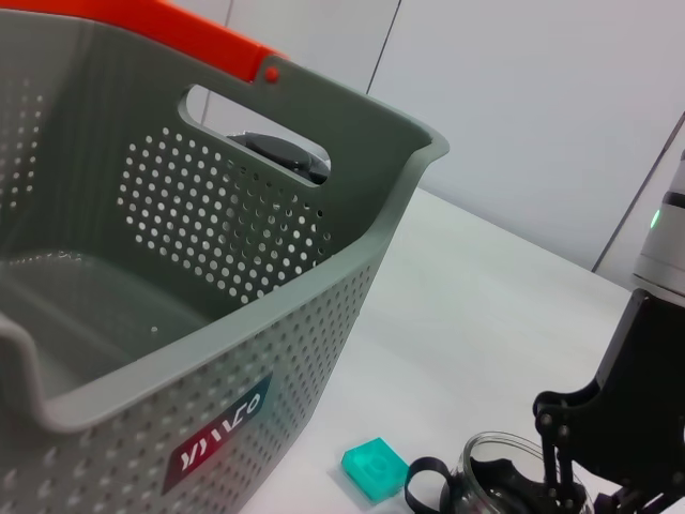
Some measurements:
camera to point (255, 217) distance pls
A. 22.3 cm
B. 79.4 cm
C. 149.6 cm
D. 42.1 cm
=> D
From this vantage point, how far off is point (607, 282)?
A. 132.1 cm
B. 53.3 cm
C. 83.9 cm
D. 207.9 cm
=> C
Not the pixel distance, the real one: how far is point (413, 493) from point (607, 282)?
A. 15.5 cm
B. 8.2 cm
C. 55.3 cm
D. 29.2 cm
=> C
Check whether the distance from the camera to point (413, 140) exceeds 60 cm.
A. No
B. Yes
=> A
